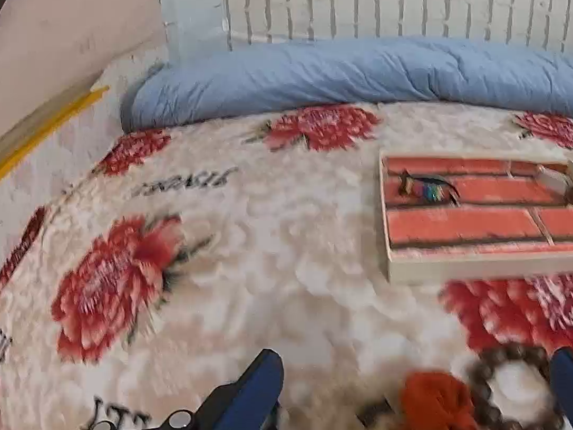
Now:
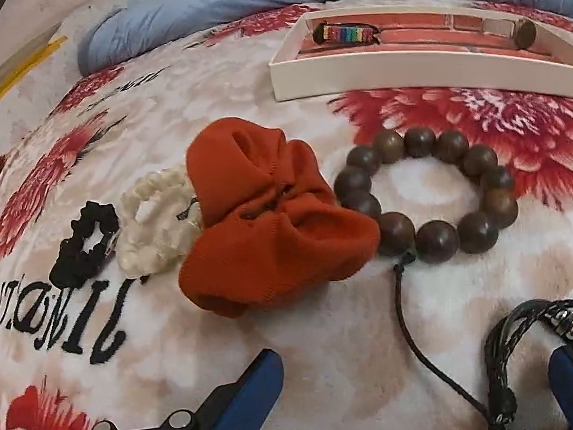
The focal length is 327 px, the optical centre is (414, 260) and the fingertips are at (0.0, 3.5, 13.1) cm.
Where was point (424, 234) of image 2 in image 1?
out of view
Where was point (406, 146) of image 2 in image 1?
[507, 355]
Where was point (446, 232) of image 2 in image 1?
out of view
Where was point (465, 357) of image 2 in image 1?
out of view
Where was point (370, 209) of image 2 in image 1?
[497, 417]
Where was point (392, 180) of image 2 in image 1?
[499, 383]
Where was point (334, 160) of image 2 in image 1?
[458, 364]
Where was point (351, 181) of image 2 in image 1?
[481, 394]
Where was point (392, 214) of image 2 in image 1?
[510, 422]
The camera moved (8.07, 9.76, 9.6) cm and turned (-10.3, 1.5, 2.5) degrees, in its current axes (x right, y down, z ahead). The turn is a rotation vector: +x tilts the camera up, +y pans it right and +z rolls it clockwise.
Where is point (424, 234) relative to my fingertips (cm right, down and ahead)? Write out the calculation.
Same point in image 1: out of view, so can't triangulate
Depth by eye ≈ 13.8 cm
Right of the camera = (x − centre x) × depth / focal length = (424 − 414) × 13.8 / 327 = 0.4 cm
Down from the camera = (y − centre y) × depth / focal length = (234 − 260) × 13.8 / 327 = -1.1 cm
From the fingertips = (right, down, depth) − fingertips = (0.4, -1.1, 13.8) − (0.0, 3.5, 13.1) = (0.4, -4.6, 0.7) cm
Is that point where the fingertips would close? no
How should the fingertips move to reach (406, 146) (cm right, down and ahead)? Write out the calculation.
Same point in image 1: (507, 355)
Lens distortion: too large to triangulate
Depth by eye ≈ 18.4 cm
Right of the camera ≈ -0.5 cm
Down from the camera ≈ -6.7 cm
From the fingertips = (right, down, depth) − fingertips = (-0.5, -6.7, 18.4) − (0.0, 3.5, 13.1) = (-0.5, -10.2, 5.3) cm
Is that point where the fingertips would close? no
